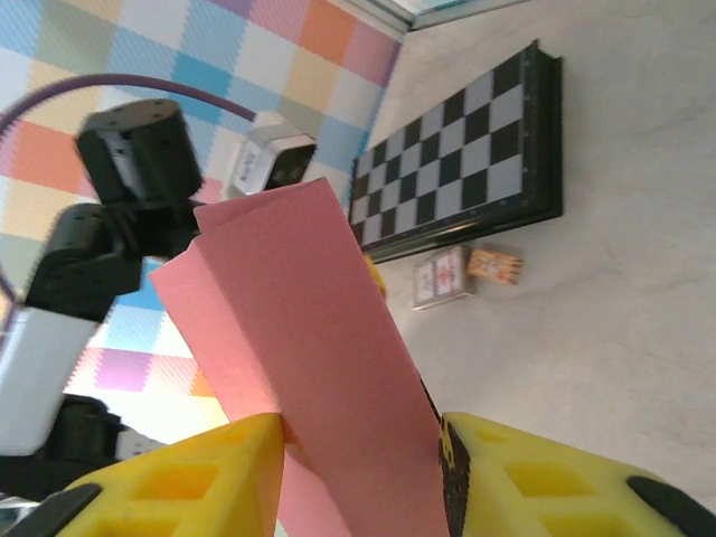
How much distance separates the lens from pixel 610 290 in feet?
1.204

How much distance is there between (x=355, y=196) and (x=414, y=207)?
0.559 ft

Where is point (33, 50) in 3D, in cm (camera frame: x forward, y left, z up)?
(61.2, 44.9, 30.8)

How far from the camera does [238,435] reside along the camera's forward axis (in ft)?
0.264

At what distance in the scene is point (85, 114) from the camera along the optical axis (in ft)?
2.154

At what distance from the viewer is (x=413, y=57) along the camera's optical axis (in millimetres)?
728

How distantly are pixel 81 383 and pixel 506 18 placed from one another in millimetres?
891

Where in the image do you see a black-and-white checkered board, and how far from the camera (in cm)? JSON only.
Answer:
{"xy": [470, 145], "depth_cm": 49.4}

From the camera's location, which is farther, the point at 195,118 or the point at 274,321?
the point at 195,118

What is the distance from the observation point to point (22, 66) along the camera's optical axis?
613mm

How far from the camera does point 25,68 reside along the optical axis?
0.615 metres

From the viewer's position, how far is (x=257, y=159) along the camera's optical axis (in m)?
0.252

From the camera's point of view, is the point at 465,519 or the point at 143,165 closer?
the point at 465,519

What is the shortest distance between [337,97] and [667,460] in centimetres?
72.2

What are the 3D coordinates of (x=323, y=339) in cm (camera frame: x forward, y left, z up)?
(9.0, 0.6, -1.4)

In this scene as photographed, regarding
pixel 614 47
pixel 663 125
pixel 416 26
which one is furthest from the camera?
pixel 416 26

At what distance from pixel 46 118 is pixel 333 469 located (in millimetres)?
753

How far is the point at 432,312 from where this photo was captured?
55.4 centimetres
